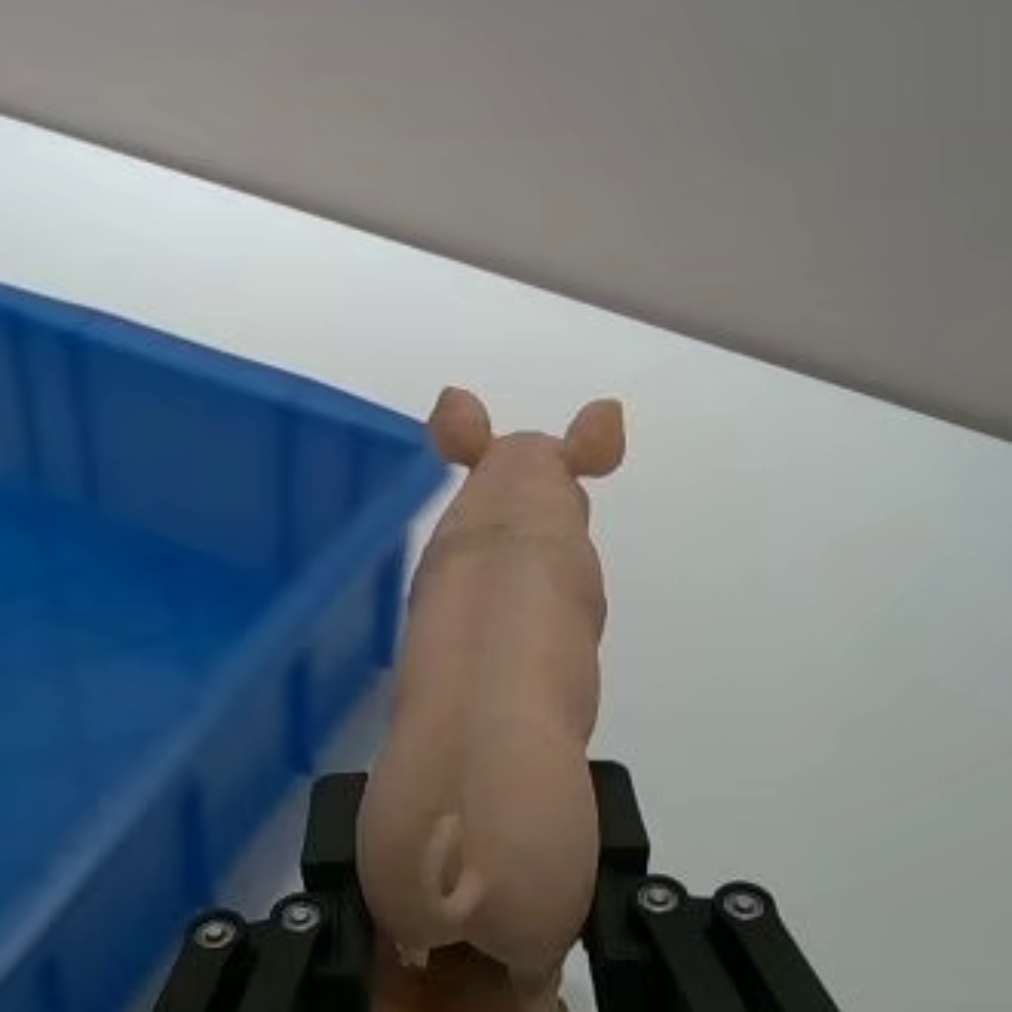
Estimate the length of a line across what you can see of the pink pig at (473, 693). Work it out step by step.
True span: about 2.7 cm
Endpoints: (394, 686), (595, 706)
Span in the image = sqrt((595 - 394)^2 + (706 - 686)^2) = 202 px
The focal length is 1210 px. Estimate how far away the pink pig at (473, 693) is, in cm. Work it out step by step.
Distance from the camera = focal length * true span / span in the image = 1210 * 2.7 / 202 = 16.2 cm
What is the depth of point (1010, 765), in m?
0.351
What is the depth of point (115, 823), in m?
0.223
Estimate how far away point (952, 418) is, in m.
0.506
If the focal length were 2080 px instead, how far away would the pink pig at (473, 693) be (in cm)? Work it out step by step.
Distance from the camera = focal length * true span / span in the image = 2080 * 2.7 / 202 = 27.8 cm
